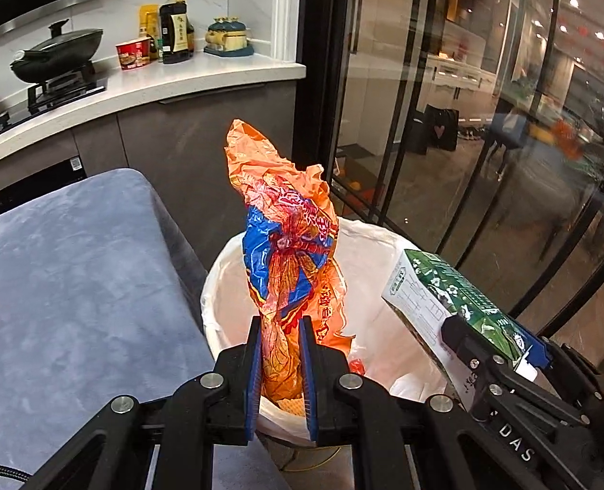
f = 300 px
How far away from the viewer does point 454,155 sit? 20.9in
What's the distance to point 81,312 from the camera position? 8.7in
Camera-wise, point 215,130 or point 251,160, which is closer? point 251,160
